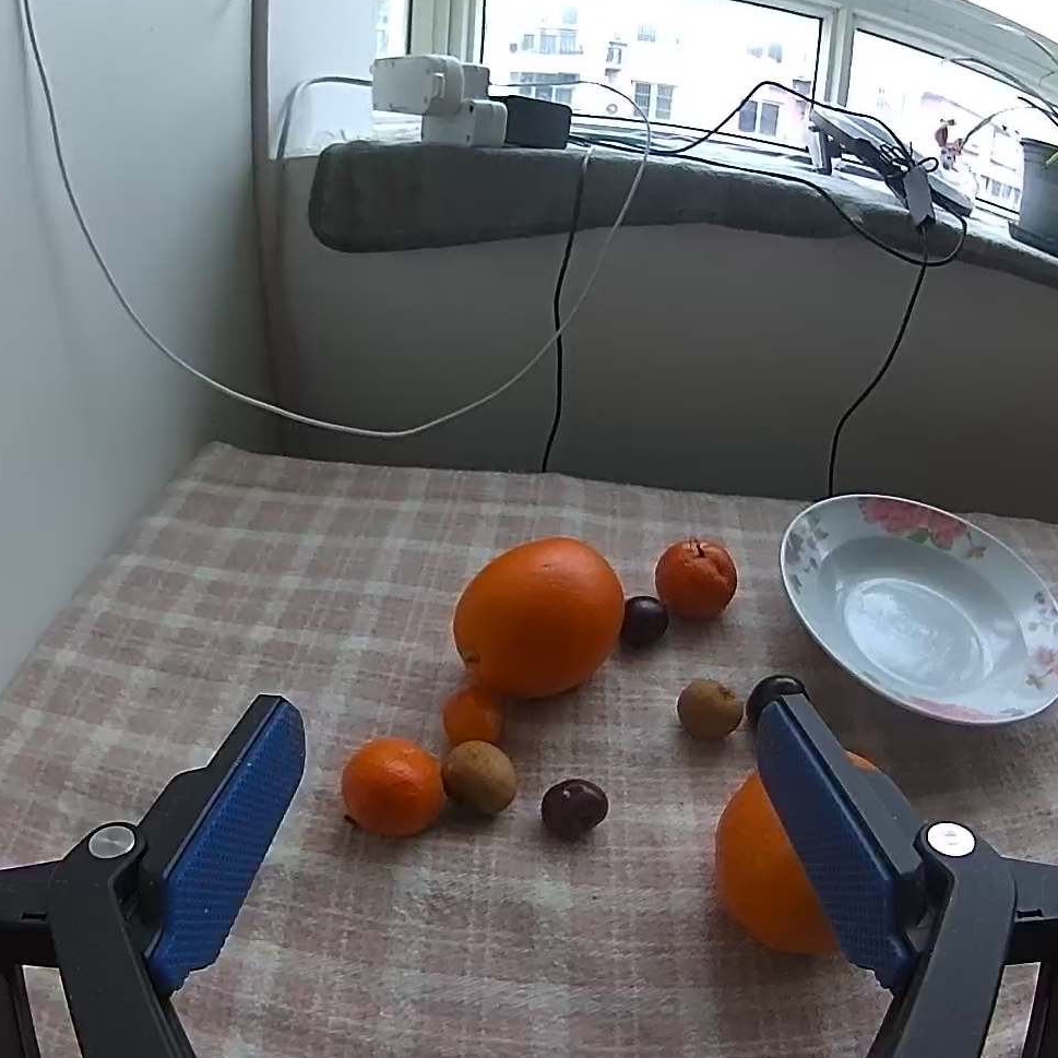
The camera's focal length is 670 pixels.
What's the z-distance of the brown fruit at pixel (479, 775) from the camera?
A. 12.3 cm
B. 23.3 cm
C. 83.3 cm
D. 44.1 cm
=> B
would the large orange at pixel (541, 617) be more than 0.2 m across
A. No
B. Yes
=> A
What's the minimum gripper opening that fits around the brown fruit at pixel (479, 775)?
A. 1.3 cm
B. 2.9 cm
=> B
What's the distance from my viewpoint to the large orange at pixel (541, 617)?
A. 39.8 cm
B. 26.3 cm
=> B
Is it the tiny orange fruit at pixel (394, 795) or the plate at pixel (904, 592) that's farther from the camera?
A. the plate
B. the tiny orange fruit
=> A
